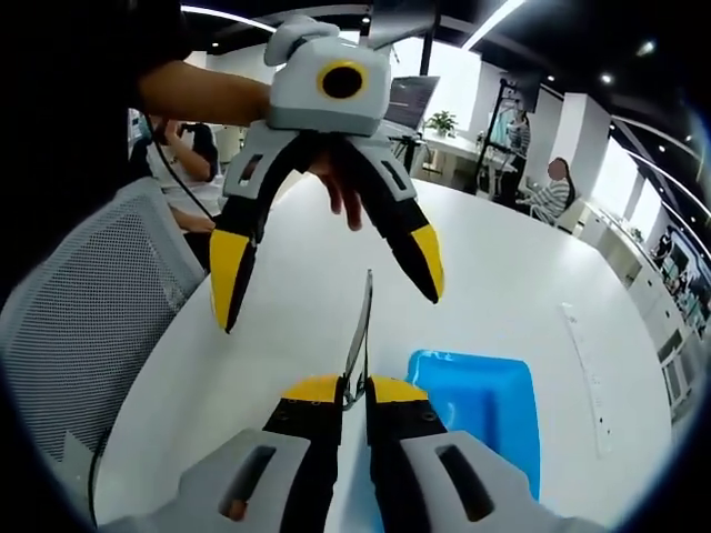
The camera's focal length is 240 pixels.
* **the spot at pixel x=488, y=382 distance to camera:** 18.7cm
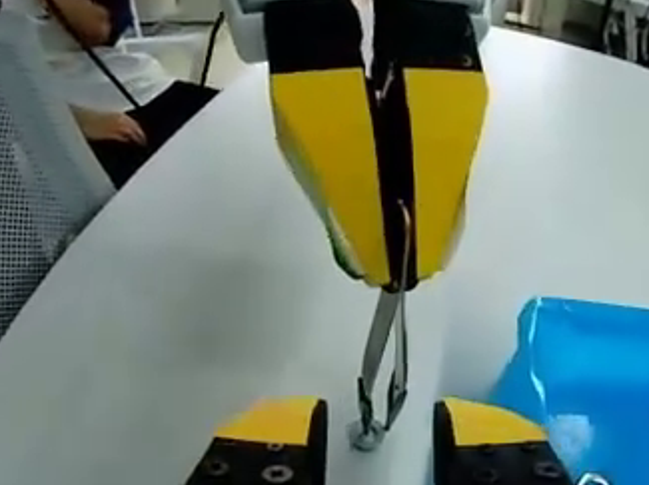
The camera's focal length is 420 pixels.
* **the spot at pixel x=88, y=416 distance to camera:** 16.6cm
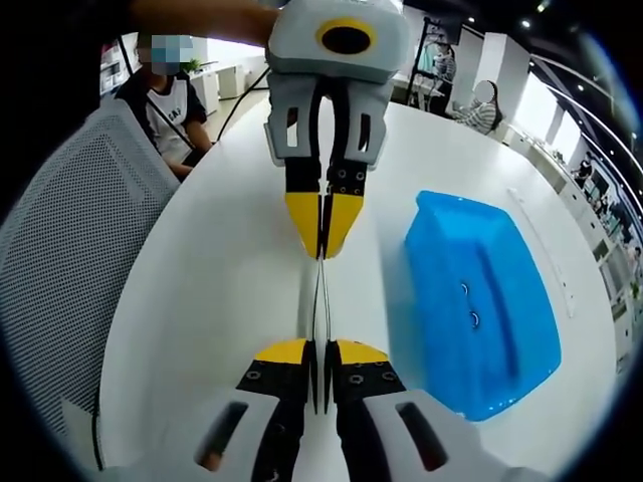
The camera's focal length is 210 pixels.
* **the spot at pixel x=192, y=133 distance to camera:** 61.5cm
